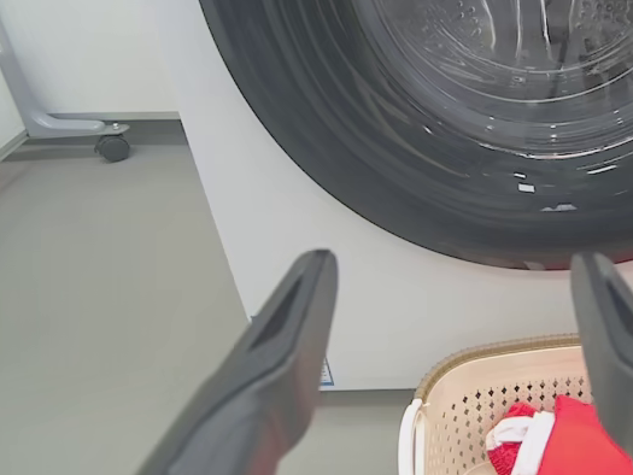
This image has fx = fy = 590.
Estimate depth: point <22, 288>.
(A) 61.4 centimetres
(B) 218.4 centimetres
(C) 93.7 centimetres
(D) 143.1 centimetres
C
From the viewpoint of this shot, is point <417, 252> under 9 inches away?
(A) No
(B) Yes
A
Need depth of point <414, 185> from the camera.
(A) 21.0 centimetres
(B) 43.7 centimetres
B
